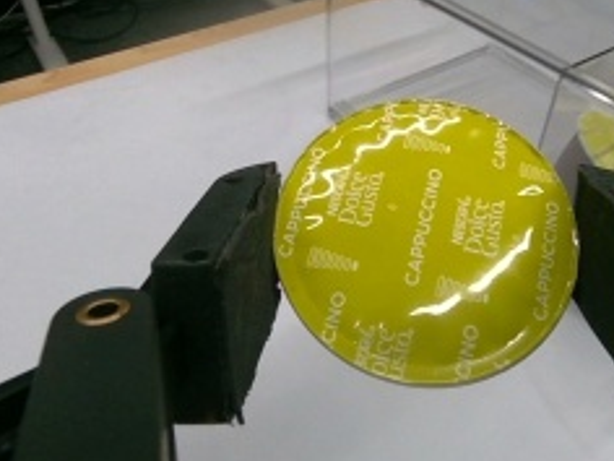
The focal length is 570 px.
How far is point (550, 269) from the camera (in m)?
0.092
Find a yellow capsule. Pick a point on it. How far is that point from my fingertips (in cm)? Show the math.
Where the fingertips would meet: at (417, 212), depth ≈ 11.4 cm
Yellow capsule: at (425, 238), depth ≈ 9.2 cm
Ahead = object depth - fingertip depth = 9.2 - 11.4 = -2.2 cm
Right of the fingertips ≈ -0.1 cm
Down from the fingertips ≈ 0.3 cm
Straight-line distance = sqrt(ahead^2 + right^2 + down^2) = sqrt((-2.2)^2 + (-0.1)^2 + 0.3^2) = 2.2 cm
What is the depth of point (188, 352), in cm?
7.4
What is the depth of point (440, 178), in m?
0.096
